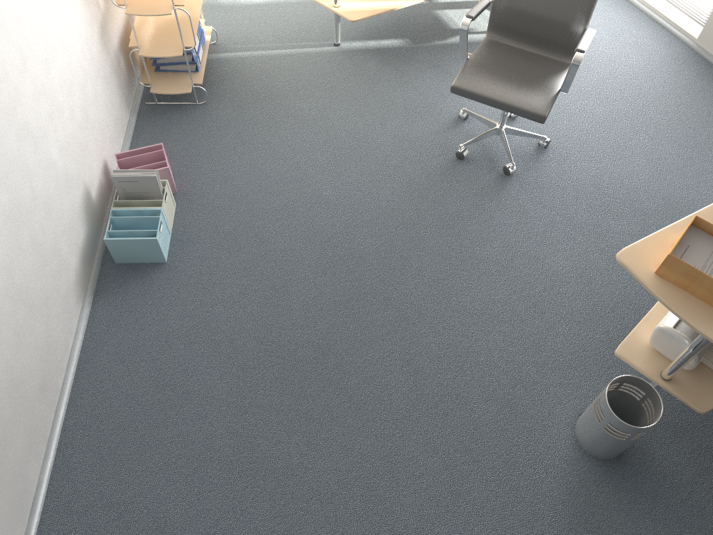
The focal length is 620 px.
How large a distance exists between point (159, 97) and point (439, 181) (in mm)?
1757

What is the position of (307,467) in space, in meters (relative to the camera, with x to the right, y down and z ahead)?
(-0.20, 0.80, 2.49)

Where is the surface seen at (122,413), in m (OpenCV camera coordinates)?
(-0.98, 0.61, 2.59)

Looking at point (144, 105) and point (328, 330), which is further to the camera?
point (144, 105)

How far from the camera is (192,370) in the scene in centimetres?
271

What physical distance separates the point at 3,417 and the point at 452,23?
3.53 meters

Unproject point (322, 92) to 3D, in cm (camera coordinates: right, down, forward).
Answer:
(-21, -106, 376)

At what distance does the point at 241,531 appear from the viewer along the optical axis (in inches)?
92.3

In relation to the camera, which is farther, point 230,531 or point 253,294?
point 253,294

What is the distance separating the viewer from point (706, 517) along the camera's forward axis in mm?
2411

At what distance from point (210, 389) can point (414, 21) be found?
2.87 m

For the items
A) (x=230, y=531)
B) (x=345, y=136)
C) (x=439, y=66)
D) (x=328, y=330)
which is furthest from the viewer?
(x=439, y=66)

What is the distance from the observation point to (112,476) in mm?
2449

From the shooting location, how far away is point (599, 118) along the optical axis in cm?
369

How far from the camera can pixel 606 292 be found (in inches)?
118

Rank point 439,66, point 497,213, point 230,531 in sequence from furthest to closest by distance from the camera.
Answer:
point 439,66 → point 497,213 → point 230,531

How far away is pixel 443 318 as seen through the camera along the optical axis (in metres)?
2.89

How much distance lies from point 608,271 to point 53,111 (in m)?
2.65

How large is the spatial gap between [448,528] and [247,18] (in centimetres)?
341

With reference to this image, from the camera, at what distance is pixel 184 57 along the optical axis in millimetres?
3566

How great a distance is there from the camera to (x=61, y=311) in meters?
2.64

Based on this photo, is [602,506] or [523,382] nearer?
[602,506]

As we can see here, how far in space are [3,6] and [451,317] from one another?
7.14 ft
